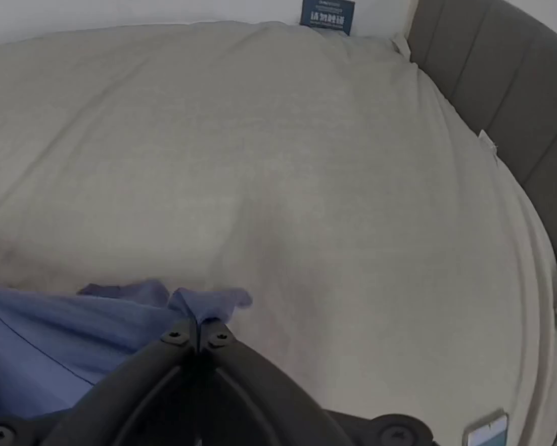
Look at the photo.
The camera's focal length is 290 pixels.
* **more distant: pixel (329, 136) or pixel (72, 232):** Pixel (329, 136)
* **more distant: pixel (172, 90) or pixel (4, 32):** Pixel (4, 32)
* **more distant: pixel (121, 246) or pixel (286, 72):** Pixel (286, 72)
* **pixel (72, 232) / pixel (121, 246) distance:** 2.6in
